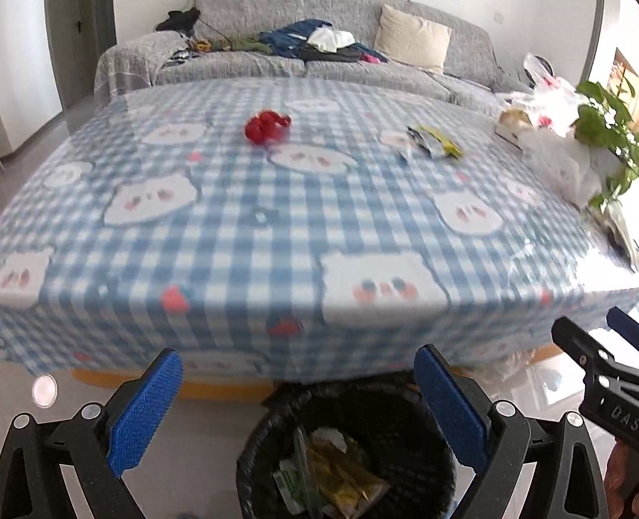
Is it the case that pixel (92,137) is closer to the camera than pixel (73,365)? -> no
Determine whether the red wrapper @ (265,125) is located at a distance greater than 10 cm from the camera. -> yes
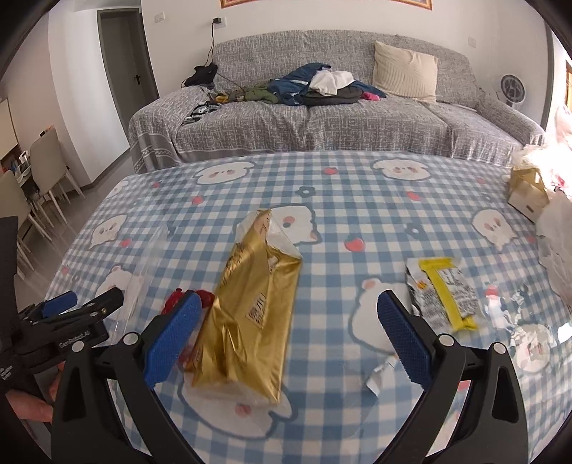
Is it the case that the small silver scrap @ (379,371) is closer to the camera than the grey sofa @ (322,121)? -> yes
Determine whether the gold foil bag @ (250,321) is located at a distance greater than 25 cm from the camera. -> no
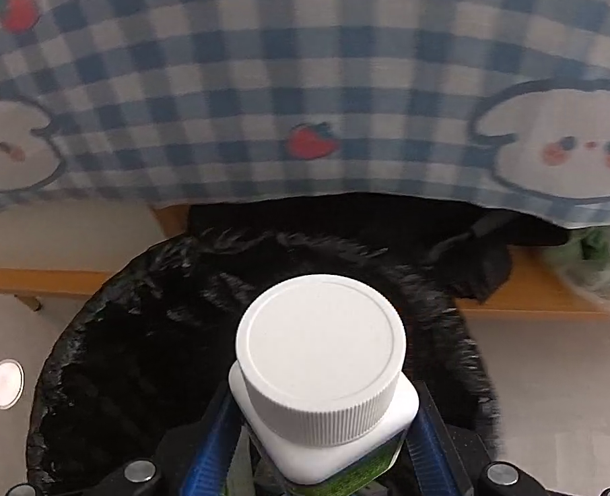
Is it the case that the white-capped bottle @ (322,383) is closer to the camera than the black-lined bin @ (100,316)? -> yes
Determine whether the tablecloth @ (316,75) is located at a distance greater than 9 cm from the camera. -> yes
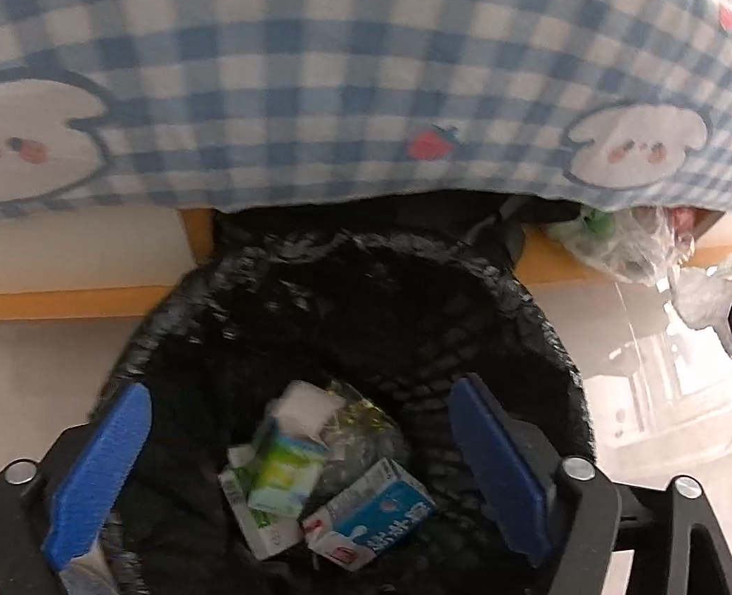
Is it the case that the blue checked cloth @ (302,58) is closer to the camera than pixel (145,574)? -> yes
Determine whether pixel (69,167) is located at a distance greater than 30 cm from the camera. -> no
